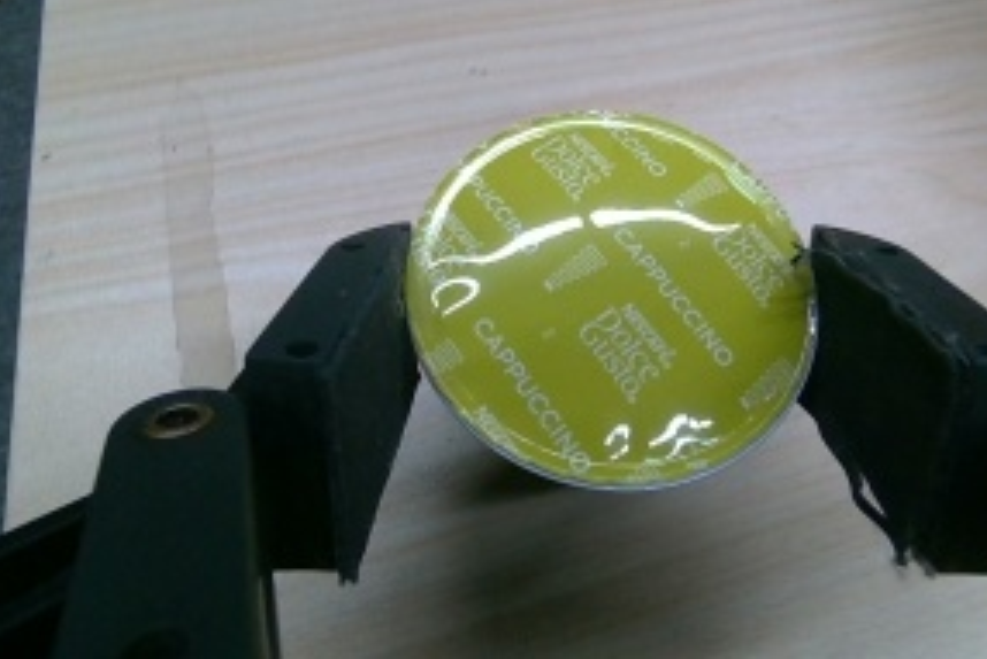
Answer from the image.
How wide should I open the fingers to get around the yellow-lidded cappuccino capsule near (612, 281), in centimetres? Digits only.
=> 4.7
